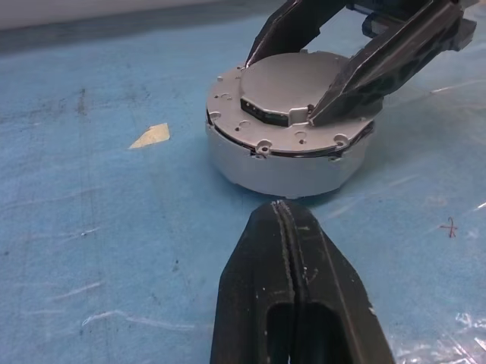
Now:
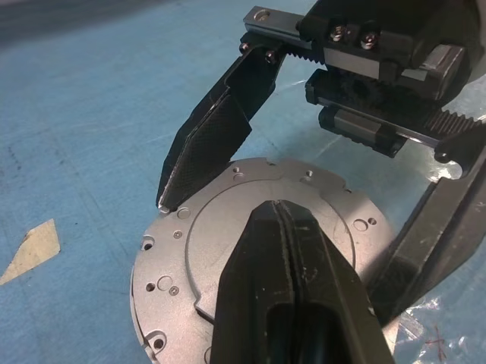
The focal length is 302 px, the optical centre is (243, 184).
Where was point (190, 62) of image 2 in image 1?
hidden
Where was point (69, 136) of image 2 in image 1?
[183, 83]
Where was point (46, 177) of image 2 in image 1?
[165, 102]
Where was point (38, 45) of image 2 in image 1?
[167, 34]
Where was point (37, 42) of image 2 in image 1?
[167, 32]
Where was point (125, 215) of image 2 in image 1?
hidden
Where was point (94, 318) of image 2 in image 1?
[188, 172]
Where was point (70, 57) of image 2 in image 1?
[189, 41]
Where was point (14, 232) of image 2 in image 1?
[140, 126]
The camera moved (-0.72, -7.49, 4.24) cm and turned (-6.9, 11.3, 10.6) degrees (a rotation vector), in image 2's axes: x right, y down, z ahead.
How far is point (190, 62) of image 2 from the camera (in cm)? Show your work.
In image 1: hidden, so can't triangulate
Depth ~ 26.2 cm
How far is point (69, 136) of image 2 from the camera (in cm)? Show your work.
In image 1: (183, 83)
Lens distortion: small
Corrected for the turn = (183, 83) rotated by (6.9, -11.3, -10.6) degrees = (89, 52)
Parallax in y = 52 - 136 = -84 px
Pixels from centre = 52 - 184 = -132 px
Depth = (focal length * move down - pixels from centre * move ahead) / parallax = (302 * (-7.49) - (-132) * 4.24) / (-84) = (-2261.98 - (-559.68)) / (-84) = -1702.3 / (-84) = 20.3 cm
